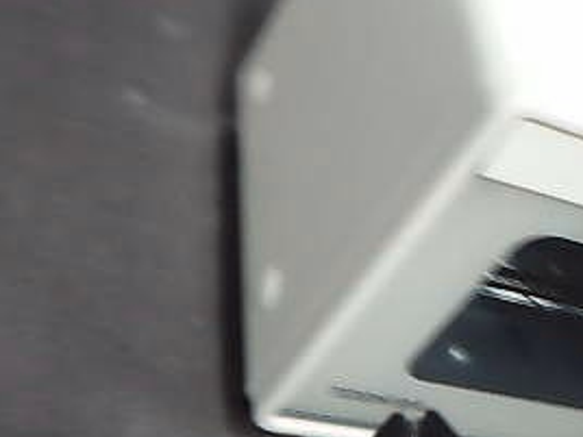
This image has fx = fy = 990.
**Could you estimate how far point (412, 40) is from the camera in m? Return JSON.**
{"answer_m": 0.322}

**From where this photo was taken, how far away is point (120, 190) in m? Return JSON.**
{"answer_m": 0.466}

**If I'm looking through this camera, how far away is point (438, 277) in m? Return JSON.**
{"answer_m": 0.317}

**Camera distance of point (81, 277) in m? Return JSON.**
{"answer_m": 0.424}

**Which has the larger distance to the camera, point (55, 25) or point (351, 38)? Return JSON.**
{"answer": "point (55, 25)"}

